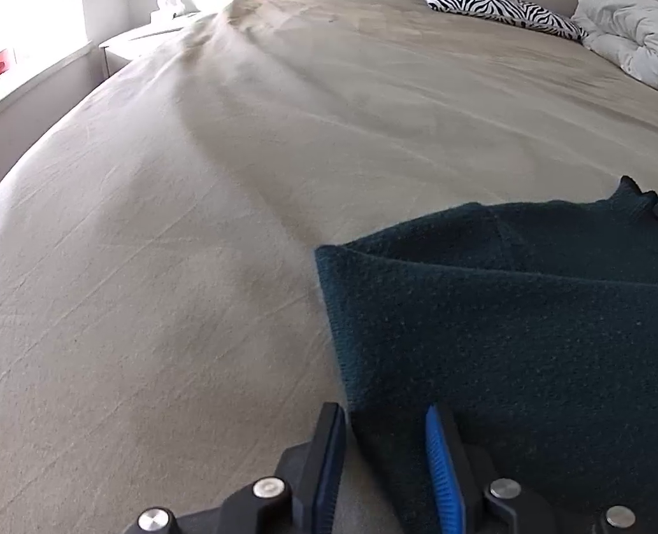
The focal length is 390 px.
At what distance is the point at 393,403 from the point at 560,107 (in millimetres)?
428

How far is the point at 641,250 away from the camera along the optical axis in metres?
0.174

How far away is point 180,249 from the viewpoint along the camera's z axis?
0.561ft

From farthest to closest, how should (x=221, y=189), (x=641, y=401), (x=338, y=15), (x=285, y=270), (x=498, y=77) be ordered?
(x=338, y=15) → (x=498, y=77) → (x=221, y=189) → (x=285, y=270) → (x=641, y=401)

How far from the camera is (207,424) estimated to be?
0.370 ft

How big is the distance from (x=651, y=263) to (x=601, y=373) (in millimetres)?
113

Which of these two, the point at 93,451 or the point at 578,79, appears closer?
the point at 93,451

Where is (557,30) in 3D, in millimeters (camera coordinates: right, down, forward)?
(754, -876, 1019)

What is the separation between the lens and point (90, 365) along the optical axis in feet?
0.413

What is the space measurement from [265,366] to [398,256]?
7.0cm

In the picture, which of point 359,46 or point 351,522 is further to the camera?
point 359,46

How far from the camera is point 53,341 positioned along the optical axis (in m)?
0.133

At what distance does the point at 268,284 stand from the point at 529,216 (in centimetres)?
13.3

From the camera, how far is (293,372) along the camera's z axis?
128mm

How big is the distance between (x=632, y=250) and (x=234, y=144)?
0.820 ft

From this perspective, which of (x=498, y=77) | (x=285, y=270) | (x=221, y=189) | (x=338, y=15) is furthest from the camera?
(x=338, y=15)

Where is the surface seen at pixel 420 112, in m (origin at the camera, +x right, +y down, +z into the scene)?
(0.071, -0.130, 0.299)

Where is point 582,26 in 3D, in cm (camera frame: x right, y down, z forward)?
(86.6, -92.9, 100.3)

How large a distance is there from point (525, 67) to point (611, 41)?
2.539ft

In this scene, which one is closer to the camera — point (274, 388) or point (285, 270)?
point (274, 388)

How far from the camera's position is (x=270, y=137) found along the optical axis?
25.0 cm

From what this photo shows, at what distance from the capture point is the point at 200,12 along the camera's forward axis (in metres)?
1.406

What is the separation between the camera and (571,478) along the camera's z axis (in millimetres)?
84
